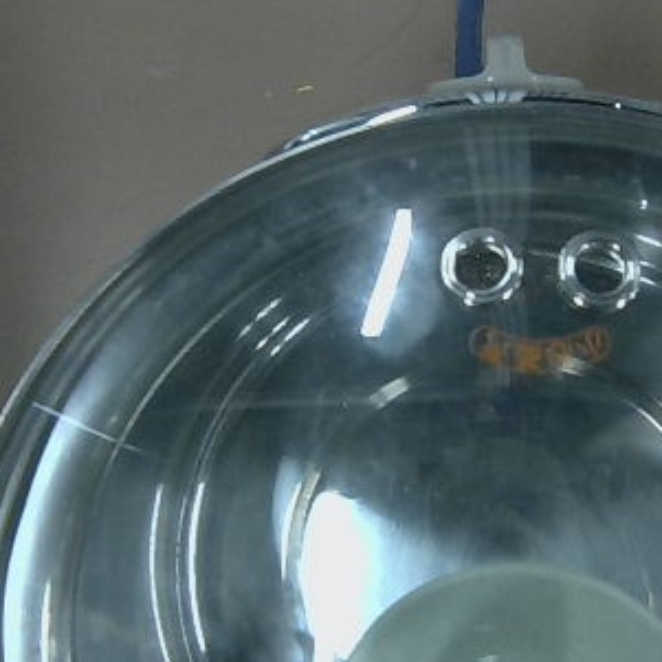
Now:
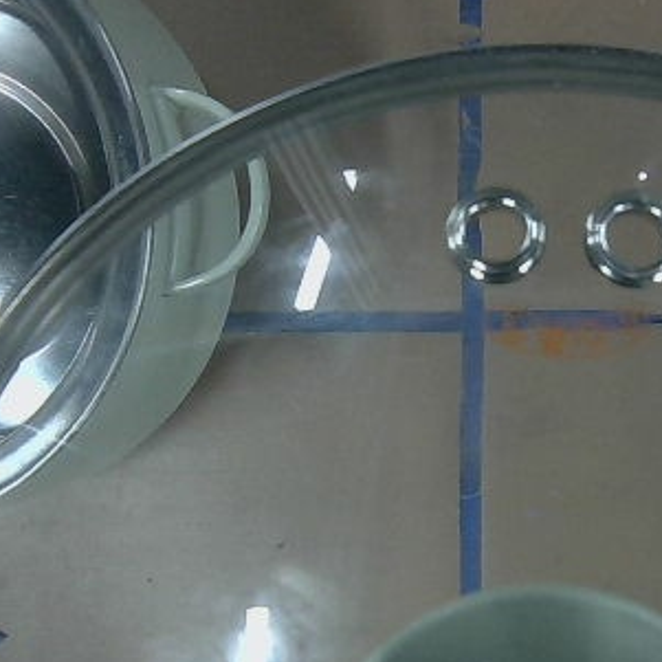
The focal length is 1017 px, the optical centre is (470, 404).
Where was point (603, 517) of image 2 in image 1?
out of view
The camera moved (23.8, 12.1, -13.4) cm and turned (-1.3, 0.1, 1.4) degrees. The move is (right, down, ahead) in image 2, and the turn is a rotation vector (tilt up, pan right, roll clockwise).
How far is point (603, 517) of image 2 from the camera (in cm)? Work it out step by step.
In image 1: out of view, so can't triangulate
Depth ≈ 48.8 cm
